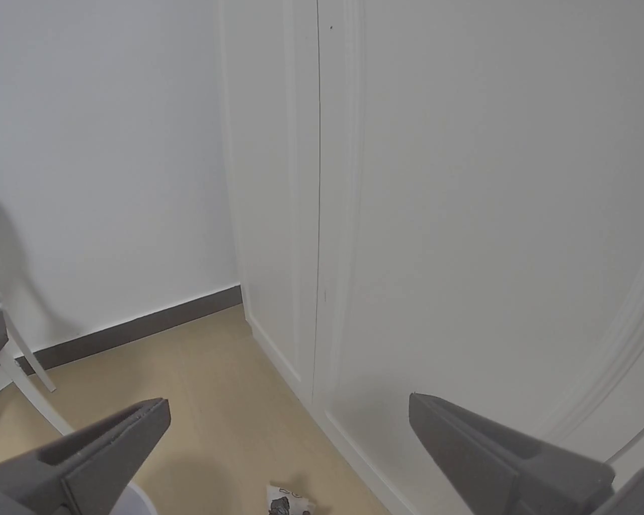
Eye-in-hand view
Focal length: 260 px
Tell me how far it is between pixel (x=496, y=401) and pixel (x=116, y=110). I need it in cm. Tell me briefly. About 96.7 centimeters.
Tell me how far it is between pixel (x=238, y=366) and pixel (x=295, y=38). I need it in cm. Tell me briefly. About 83.4 centimeters.
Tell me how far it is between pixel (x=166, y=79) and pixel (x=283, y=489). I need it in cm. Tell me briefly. About 109.0 centimeters.
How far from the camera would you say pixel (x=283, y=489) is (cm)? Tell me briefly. The depth is 42.4 centimeters.
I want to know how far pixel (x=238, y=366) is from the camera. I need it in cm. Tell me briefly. Roughly 76.3 centimeters.
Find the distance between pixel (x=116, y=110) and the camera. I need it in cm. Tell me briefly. Estimated at 53.0 centimeters.
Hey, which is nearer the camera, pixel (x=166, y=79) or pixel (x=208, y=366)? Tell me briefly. Pixel (x=166, y=79), it seems.
